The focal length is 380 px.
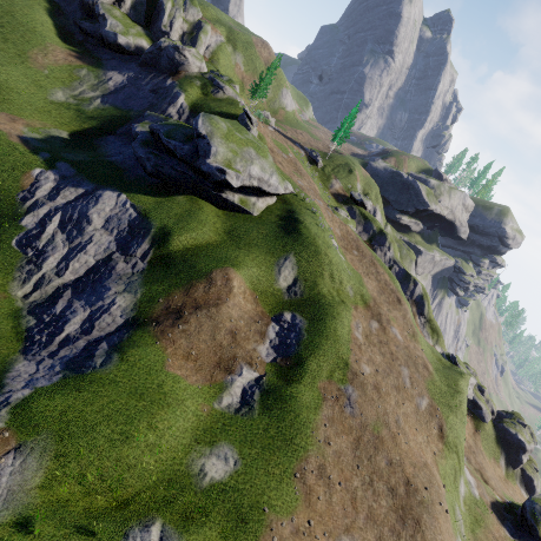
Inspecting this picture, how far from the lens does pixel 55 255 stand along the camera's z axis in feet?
103

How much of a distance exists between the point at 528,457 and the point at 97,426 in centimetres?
5444

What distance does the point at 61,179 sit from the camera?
35.2 m

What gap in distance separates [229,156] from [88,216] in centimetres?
1339

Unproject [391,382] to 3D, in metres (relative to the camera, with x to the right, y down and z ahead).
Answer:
(10.04, 9.19, 30.40)

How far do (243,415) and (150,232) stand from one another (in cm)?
1779

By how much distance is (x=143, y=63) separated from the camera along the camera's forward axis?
5339 centimetres

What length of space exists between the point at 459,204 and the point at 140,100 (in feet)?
205

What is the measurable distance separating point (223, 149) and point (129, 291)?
15623mm

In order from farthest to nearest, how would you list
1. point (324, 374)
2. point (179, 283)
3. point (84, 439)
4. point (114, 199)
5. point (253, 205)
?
1. point (253, 205)
2. point (114, 199)
3. point (179, 283)
4. point (324, 374)
5. point (84, 439)

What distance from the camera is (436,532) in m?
21.9

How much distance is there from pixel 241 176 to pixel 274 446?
77.9 ft

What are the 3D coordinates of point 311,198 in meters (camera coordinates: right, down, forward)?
(5.26, -8.94, 46.69)

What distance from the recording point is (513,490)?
45.5 m

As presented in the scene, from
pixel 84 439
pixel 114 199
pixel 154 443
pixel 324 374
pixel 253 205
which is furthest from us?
pixel 253 205

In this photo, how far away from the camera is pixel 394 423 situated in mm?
27058

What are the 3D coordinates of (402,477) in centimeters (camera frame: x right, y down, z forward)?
(844, 1318, 2348)

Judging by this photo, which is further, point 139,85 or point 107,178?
point 139,85

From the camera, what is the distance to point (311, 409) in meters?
24.6

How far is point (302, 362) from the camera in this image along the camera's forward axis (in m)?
27.9

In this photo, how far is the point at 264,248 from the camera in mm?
35659

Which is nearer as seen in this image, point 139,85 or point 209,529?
point 209,529
